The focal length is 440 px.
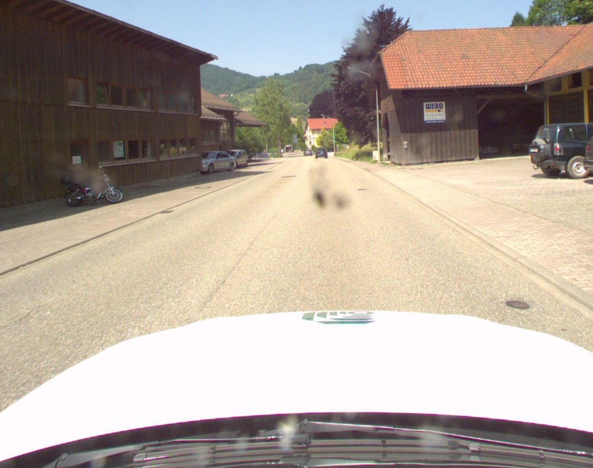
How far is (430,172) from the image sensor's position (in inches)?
817

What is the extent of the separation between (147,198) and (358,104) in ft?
105

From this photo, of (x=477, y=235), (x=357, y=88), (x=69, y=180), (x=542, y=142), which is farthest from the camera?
(x=357, y=88)

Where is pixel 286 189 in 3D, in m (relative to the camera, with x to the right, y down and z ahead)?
(-0.27, -1.63, 16.02)

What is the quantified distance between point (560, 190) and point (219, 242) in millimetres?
9519

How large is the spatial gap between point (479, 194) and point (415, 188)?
324cm

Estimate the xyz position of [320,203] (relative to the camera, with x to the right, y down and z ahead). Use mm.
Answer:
(684, -844, 11902)

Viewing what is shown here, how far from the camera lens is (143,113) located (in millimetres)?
20963

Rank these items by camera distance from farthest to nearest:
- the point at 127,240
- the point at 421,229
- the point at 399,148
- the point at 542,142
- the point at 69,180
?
1. the point at 399,148
2. the point at 69,180
3. the point at 542,142
4. the point at 127,240
5. the point at 421,229

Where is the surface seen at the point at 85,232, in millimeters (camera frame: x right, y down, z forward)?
(-4267, -102, 9610)

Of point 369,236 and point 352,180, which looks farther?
point 352,180

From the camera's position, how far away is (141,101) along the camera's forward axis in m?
21.8

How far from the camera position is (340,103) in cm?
4005

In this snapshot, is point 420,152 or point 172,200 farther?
point 420,152

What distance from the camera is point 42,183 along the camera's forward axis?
1603 centimetres

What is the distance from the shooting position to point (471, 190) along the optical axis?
1267cm

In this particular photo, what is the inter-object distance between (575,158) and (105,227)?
544 inches

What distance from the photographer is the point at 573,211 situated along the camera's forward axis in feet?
26.0

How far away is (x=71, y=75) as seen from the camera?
54.5 feet

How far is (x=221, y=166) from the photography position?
29407mm

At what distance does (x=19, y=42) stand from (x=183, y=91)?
399 inches

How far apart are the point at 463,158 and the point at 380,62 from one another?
29.2 ft

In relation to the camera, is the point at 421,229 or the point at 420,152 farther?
the point at 420,152
